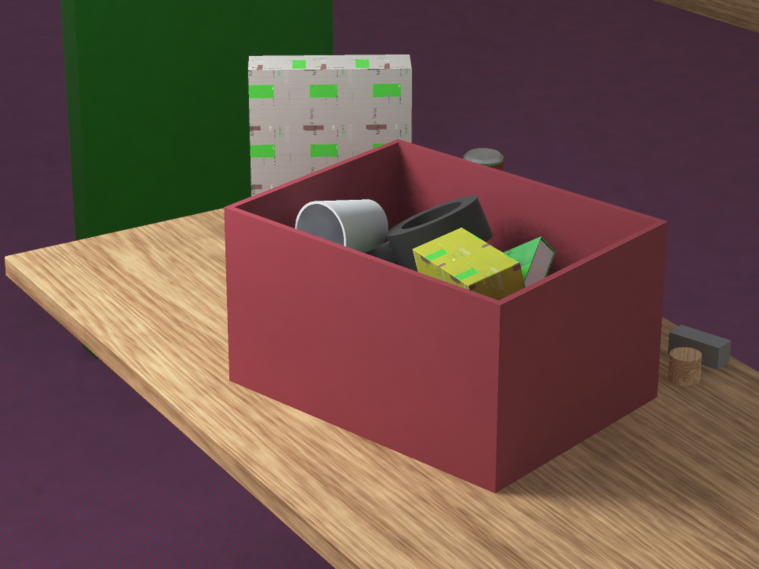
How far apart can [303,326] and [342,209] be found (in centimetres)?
14.6

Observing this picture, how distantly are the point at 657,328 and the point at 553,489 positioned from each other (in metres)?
0.264

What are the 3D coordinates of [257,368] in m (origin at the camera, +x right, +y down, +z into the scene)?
(-0.141, 0.097, 2.451)

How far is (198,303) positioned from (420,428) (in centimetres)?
49.9

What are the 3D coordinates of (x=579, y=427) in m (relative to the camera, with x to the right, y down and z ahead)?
(0.222, 0.158, 2.344)

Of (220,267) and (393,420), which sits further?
(220,267)

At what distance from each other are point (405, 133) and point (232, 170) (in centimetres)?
173.5

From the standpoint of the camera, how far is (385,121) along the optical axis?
2.626 m

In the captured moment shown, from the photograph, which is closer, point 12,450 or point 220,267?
point 220,267

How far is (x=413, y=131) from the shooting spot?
556.5cm

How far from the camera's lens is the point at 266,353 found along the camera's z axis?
2431 mm

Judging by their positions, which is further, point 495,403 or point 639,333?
point 639,333

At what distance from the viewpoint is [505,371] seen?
2.201 meters

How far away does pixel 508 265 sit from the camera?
7.363 ft

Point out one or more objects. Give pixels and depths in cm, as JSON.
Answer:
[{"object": "cylinder", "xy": [685, 366], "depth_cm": 247.1}, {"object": "block", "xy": [703, 344], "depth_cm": 252.1}]

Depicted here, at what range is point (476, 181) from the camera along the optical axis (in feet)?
8.300

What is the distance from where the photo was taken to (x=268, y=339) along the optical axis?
7.944 feet

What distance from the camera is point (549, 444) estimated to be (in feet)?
7.566
